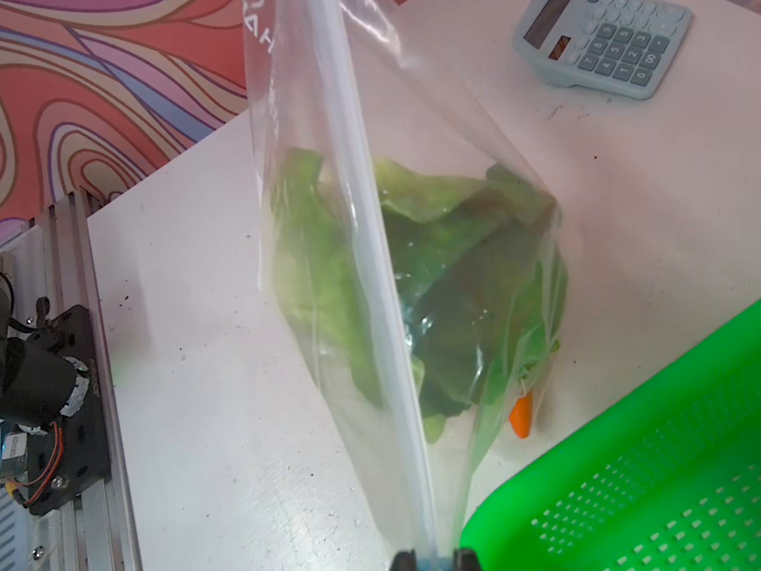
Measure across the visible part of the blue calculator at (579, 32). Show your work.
True size ≈ 14.9 cm
Opposite edges: (524, 14), (670, 63)
Size in the image = √((670 - 524)² + (63 - 14)²) = 154 px
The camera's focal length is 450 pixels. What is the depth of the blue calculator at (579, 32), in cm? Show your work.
Depth = focal length × true size / size in the image = 450 × 14.9 / 154 = 43.5 cm
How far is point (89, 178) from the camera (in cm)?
60.4
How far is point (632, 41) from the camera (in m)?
0.431
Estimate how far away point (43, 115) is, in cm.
53.8
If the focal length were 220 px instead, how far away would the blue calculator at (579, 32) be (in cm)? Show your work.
Depth = focal length × true size / size in the image = 220 × 14.9 / 154 = 21.3 cm
